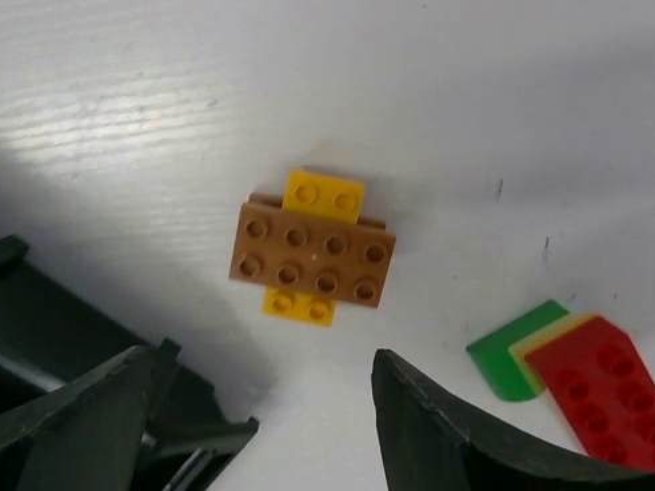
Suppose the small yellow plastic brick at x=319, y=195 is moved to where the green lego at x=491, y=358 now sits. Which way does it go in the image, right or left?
Right
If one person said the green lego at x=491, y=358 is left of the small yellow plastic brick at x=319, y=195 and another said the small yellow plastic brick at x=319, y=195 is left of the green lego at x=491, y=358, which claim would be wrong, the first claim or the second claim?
The first claim
